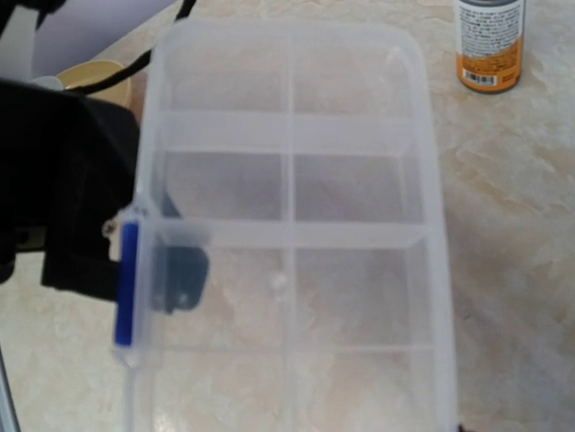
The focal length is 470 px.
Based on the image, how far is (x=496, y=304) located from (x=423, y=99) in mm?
197

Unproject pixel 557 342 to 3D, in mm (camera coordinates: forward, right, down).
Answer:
(239, 152, 71)

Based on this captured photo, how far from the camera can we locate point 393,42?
0.355 feet

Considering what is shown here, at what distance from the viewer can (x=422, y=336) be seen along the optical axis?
9.2 centimetres

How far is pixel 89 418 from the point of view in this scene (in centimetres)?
29.6

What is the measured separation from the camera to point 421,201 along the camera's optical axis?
10.0 cm

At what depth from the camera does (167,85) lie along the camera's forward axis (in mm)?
107

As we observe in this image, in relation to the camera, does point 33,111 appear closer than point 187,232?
No

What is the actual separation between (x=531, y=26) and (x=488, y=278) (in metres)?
0.256

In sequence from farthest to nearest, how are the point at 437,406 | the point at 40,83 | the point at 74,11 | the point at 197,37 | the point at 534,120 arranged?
1. the point at 74,11
2. the point at 40,83
3. the point at 534,120
4. the point at 197,37
5. the point at 437,406

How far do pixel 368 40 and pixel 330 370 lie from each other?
211mm

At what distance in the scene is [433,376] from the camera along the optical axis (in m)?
0.089

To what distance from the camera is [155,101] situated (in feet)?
0.329

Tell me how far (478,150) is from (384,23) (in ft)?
0.616

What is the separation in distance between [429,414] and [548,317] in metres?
0.202

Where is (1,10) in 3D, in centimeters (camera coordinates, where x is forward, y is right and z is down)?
(11.8, -8.4, -6.0)

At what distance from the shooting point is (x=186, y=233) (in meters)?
0.097

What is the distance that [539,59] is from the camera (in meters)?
0.357

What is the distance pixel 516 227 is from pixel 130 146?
0.245 m

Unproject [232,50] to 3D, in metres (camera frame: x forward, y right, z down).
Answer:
(0.112, -0.014, -0.041)

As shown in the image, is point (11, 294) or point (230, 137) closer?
point (230, 137)

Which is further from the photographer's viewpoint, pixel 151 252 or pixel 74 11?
pixel 74 11

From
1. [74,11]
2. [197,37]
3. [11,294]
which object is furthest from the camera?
[74,11]
